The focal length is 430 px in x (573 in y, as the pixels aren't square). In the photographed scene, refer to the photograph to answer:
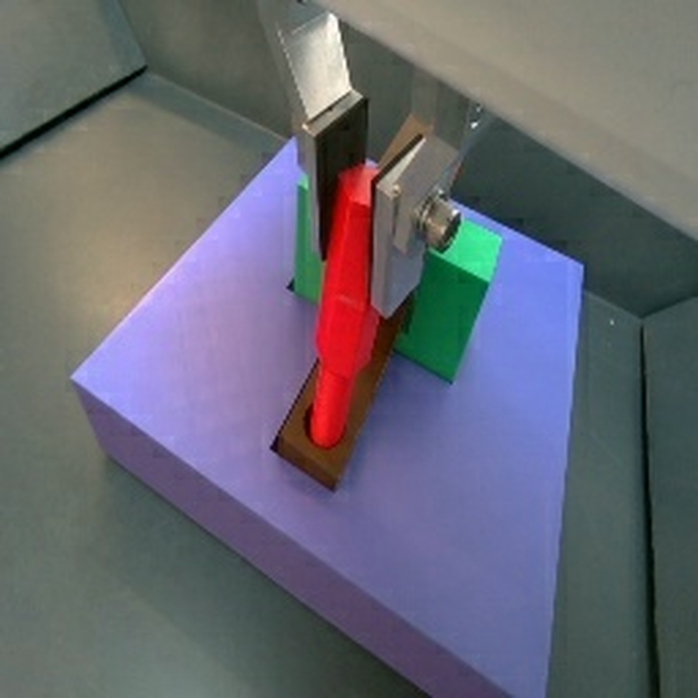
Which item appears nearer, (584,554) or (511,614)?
(511,614)

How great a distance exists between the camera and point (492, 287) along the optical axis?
0.277 m

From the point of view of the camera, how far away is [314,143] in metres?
0.123

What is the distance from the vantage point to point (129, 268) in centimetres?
31.8

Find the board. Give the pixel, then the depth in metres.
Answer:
[192, 383], 0.210 metres

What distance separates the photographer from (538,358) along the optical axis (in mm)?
250

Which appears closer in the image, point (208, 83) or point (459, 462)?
point (459, 462)

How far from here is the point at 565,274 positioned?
0.294 m

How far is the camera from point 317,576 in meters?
0.186

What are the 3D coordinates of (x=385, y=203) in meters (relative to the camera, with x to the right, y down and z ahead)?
(0.012, -0.029, 0.112)

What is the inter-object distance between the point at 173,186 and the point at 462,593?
336mm

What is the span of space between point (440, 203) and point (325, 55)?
4.9 centimetres

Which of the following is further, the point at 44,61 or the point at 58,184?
the point at 44,61

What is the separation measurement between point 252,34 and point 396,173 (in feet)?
1.210

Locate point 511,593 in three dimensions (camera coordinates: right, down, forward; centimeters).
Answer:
(7.1, 7.7, 17.8)

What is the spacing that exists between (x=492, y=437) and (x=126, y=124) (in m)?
0.402

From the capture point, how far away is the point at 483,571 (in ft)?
0.594

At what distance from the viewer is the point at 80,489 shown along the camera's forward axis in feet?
0.757
